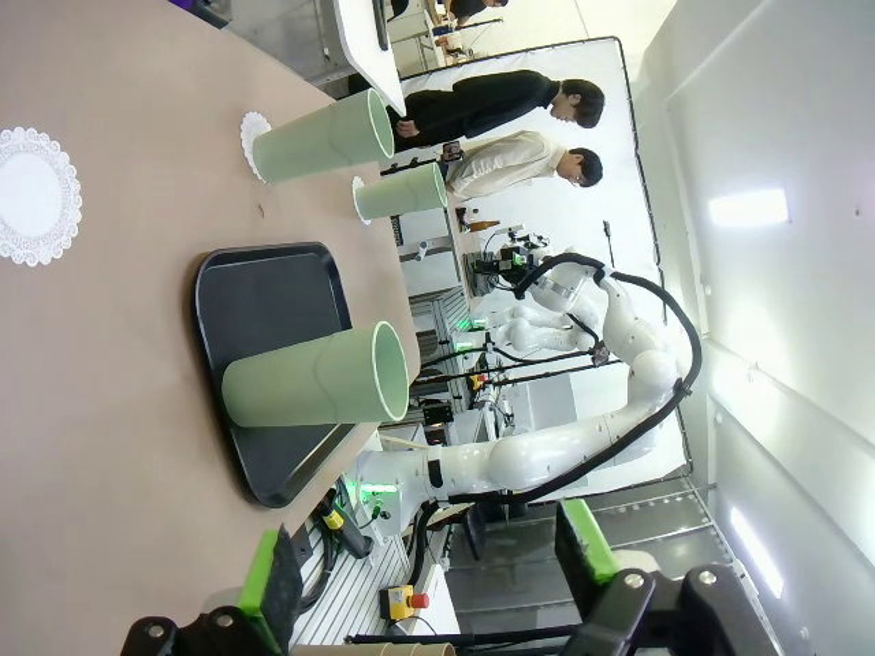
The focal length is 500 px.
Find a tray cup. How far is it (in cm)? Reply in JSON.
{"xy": [316, 381], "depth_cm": 39.3}
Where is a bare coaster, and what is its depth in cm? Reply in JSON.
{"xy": [34, 192], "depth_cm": 23.7}
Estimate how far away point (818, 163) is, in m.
1.915
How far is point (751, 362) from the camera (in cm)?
293.7
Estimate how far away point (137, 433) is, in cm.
31.3
